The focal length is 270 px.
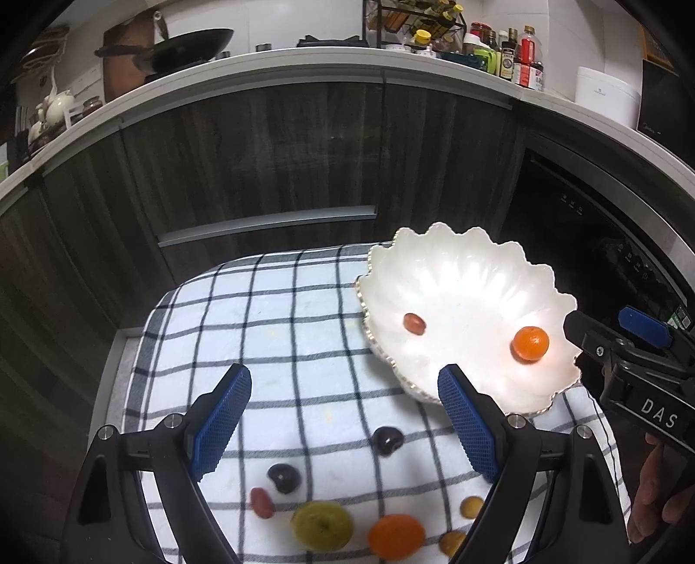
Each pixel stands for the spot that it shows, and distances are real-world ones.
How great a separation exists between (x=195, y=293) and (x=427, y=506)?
0.392 m

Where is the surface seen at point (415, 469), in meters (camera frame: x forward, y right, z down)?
(0.202, 0.066, 0.161)

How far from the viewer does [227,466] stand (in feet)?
0.645

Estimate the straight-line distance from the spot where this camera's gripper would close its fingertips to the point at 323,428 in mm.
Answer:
140

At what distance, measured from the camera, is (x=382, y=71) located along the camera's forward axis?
15.88 inches

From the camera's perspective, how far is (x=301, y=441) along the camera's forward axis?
0.222m

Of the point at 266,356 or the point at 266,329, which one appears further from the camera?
the point at 266,329

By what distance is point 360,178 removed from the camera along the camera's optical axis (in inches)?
23.04

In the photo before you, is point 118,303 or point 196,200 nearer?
point 196,200

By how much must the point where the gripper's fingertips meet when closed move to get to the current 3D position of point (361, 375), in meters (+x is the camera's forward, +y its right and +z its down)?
(0.146, 0.019, 0.051)

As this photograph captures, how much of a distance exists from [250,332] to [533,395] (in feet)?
1.091

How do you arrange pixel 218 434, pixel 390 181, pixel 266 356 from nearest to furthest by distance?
pixel 218 434 < pixel 266 356 < pixel 390 181

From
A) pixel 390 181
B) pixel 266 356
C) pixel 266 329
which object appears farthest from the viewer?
pixel 390 181

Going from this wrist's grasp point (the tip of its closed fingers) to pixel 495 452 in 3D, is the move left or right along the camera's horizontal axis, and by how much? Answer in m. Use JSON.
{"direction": "right", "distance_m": 0.045}

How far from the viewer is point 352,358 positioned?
0.291 m

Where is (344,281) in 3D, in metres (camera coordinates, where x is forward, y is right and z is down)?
(0.373, 0.000, -0.019)

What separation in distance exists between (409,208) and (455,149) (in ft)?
0.672

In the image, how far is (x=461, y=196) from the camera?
65.9 cm

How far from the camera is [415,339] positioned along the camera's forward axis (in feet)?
0.985

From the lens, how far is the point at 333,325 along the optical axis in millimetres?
322

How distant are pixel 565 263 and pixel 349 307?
0.555 metres

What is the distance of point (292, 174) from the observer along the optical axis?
551mm

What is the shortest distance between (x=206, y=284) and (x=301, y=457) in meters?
0.282

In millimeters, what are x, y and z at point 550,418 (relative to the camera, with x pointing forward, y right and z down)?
(212, 236, 140)

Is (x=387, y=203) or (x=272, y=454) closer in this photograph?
(x=272, y=454)

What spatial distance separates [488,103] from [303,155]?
1.584 ft

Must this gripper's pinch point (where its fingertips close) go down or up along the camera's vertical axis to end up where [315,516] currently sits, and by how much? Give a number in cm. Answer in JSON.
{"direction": "down", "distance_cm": 12.5}
